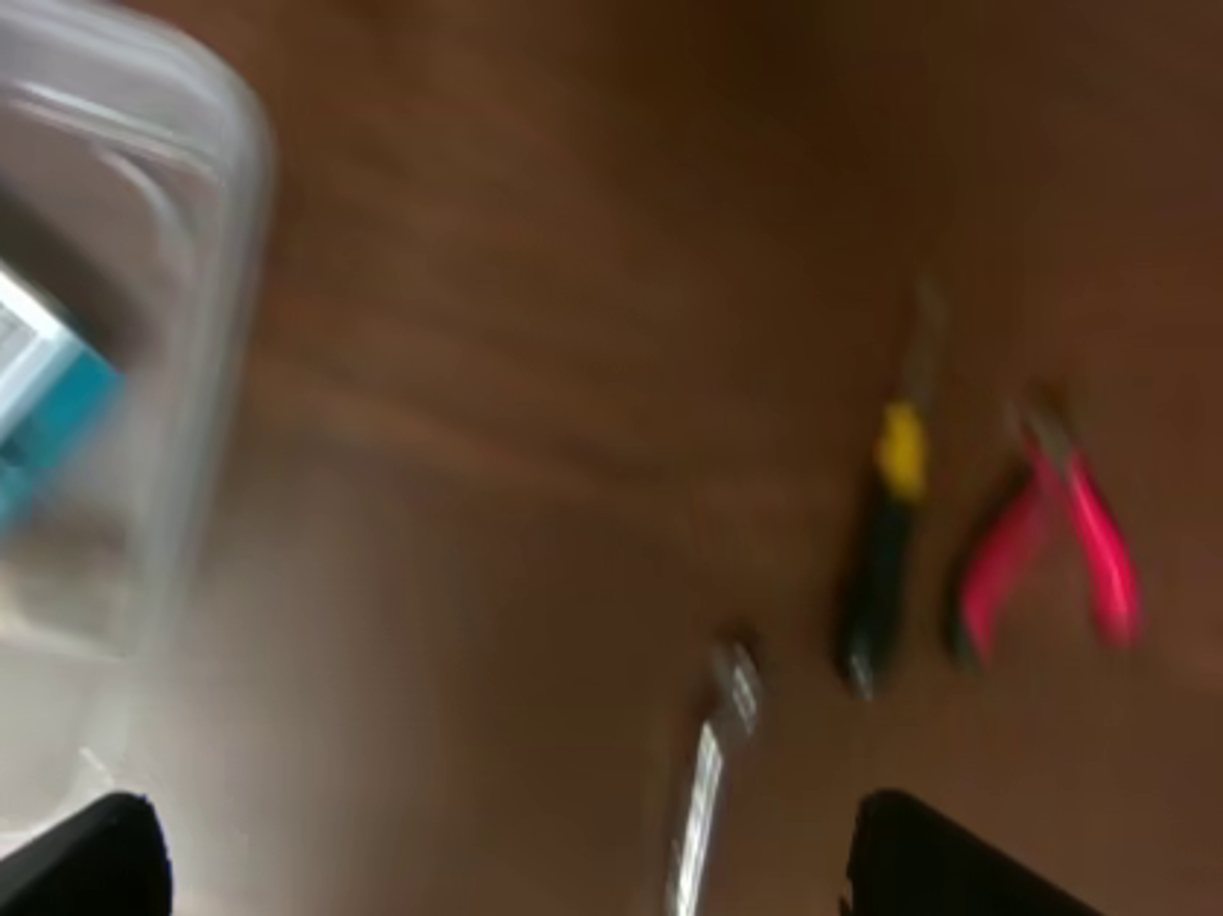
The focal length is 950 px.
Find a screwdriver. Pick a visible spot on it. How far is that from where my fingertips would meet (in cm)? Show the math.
Where the fingertips would meet: at (488, 869), depth: about 9.5 cm
Screwdriver: at (897, 471), depth: about 33.9 cm
Ahead = object depth - fingertip depth = 33.9 - 9.5 = 24.4 cm
Right of the fingertips: about 14.6 cm
Down from the fingertips: about -5.3 cm
Distance = sqrt(ahead^2 + right^2 + down^2) = sqrt(24.4^2 + 14.6^2 + (-5.3)^2) = 28.9 cm
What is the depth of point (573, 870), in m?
0.360
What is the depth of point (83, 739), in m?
0.315
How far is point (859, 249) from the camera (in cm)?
32.7
